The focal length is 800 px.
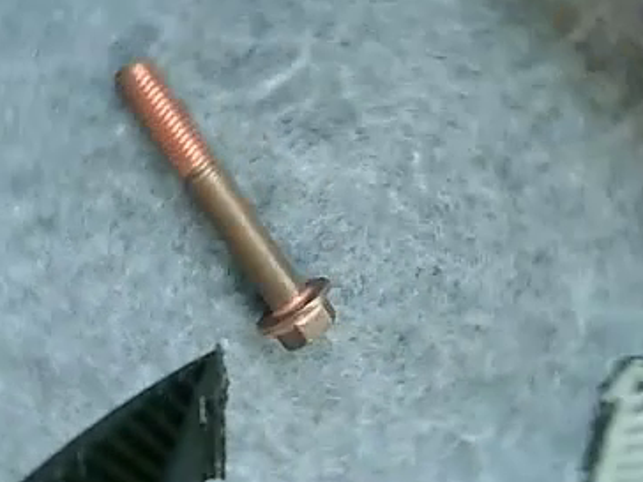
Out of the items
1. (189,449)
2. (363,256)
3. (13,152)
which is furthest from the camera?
(363,256)

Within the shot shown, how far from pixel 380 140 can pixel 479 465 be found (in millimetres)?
91

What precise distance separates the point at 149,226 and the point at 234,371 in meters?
0.042

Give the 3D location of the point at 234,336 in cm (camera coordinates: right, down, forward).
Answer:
(-2.2, 2.4, 19.7)

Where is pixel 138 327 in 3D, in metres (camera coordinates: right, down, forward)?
(-0.045, 0.021, 0.192)

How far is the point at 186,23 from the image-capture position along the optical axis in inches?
7.20

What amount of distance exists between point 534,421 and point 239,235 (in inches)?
3.74

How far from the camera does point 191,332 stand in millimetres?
195

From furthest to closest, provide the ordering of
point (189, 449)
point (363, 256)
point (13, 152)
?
point (363, 256) > point (13, 152) > point (189, 449)

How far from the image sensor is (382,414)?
0.682ft

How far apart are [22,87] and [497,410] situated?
0.472 ft

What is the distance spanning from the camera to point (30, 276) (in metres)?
0.185

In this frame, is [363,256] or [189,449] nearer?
[189,449]

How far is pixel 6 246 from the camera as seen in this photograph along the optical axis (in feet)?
0.601

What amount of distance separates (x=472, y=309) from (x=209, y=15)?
0.323ft

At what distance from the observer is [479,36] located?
0.646ft

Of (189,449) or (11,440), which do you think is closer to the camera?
(189,449)

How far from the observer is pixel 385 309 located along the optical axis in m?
0.204

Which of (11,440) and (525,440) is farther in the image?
(525,440)

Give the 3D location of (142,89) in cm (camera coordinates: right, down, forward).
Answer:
(-4.1, -3.5, 18.1)

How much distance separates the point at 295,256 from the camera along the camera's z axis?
19.7 centimetres

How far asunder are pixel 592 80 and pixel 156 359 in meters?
0.129

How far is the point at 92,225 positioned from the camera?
0.611 feet
